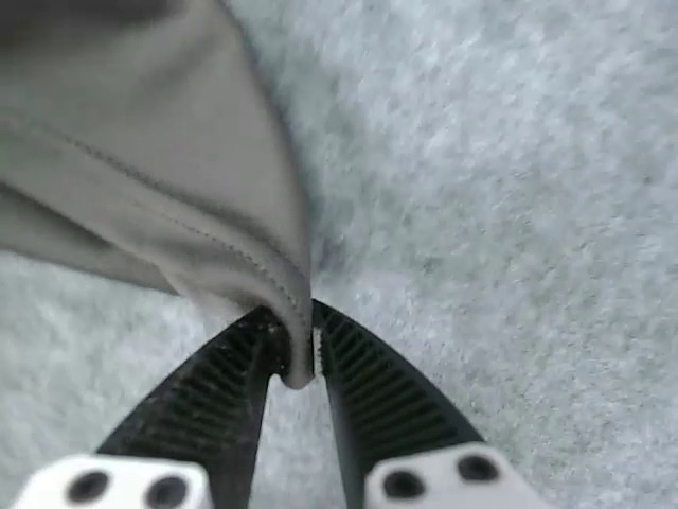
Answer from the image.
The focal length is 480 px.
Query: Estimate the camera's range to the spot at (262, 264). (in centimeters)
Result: About 13.5 centimeters from the camera.
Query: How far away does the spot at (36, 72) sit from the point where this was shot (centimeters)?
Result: It's roughly 12.6 centimeters from the lens.
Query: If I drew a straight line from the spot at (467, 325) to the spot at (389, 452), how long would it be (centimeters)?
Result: About 9.2 centimeters, straight-line.
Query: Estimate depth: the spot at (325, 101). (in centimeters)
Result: The camera is 13.9 centimeters from the spot at (325, 101).
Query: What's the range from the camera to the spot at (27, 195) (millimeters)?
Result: Roughly 135 millimeters from the viewpoint.
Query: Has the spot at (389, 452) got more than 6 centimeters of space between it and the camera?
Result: yep
